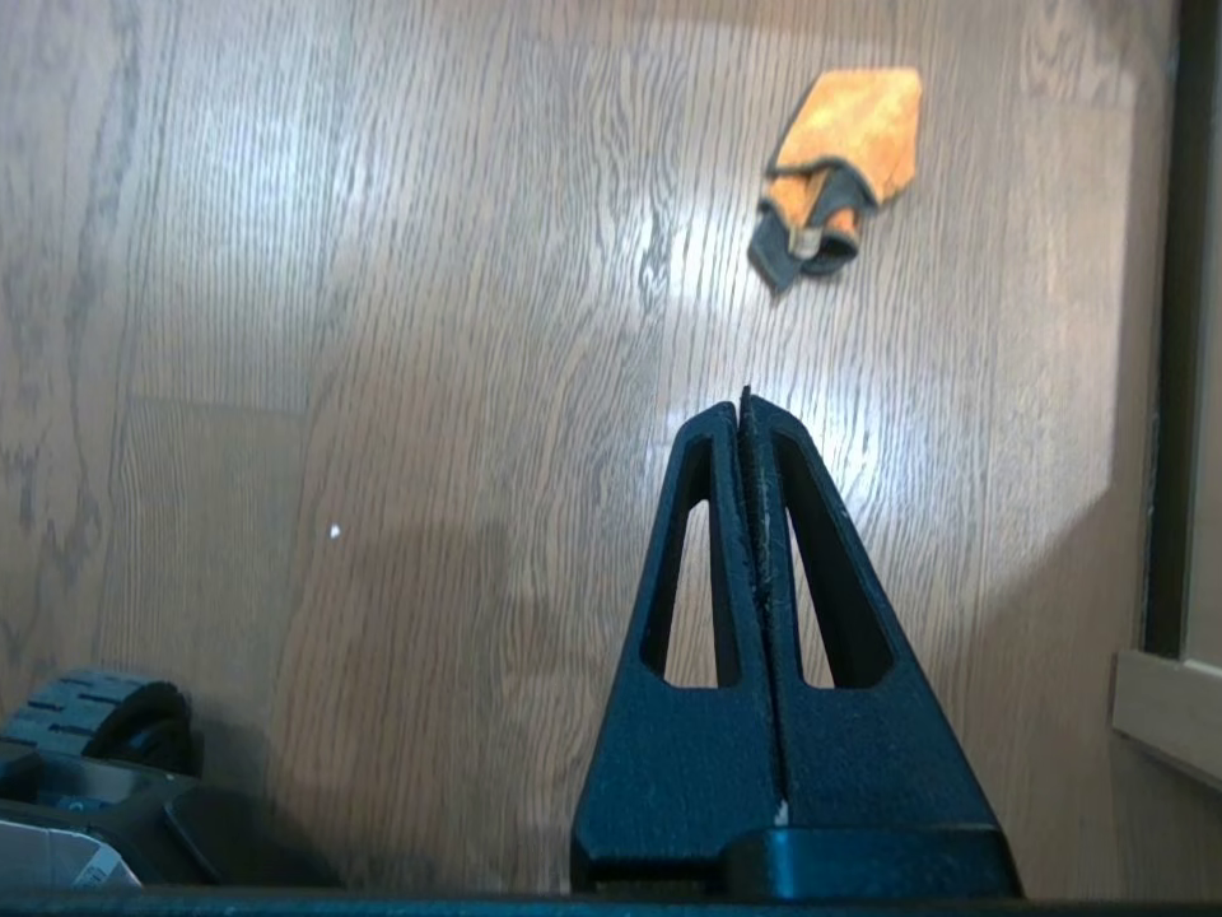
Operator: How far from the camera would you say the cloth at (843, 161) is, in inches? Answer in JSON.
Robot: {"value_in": 23.4}
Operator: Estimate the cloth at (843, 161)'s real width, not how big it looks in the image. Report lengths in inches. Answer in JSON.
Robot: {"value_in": 3.7}
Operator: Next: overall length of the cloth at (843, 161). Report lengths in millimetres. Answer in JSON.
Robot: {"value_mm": 198}
